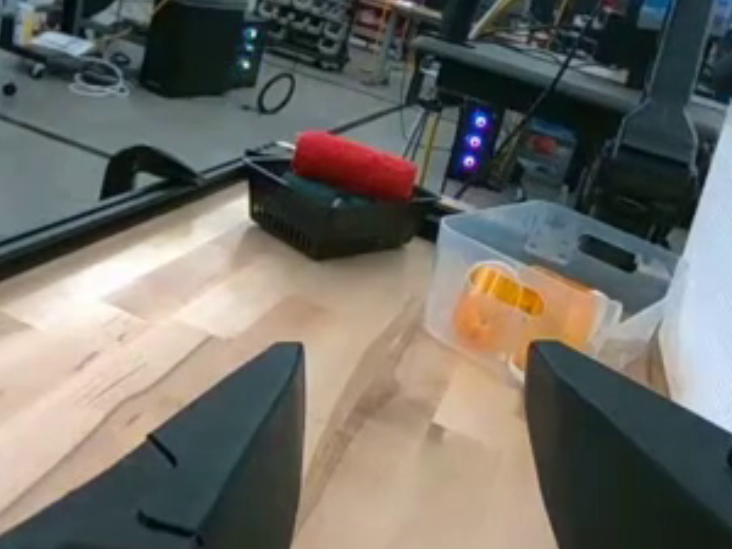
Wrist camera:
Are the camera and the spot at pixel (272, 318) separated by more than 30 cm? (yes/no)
Yes

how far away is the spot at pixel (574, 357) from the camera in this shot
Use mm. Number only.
101

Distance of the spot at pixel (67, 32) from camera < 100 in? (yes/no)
No

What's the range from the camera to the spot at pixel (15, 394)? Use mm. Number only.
382

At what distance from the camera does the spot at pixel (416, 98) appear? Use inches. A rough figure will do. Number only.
53

